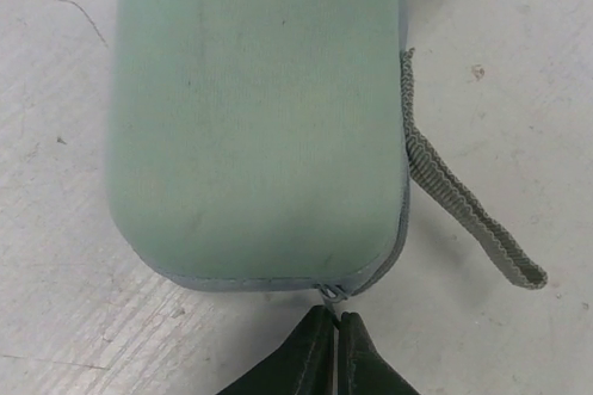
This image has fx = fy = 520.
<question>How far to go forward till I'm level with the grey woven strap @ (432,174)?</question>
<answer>1.2 inches</answer>
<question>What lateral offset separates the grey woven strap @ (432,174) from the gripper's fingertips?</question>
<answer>Right: 1.1 inches</answer>
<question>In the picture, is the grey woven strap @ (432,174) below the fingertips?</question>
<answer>No</answer>
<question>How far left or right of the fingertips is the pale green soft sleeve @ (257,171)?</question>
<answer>Left: 0.6 inches</answer>
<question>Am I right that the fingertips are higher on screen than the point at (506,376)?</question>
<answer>Yes</answer>
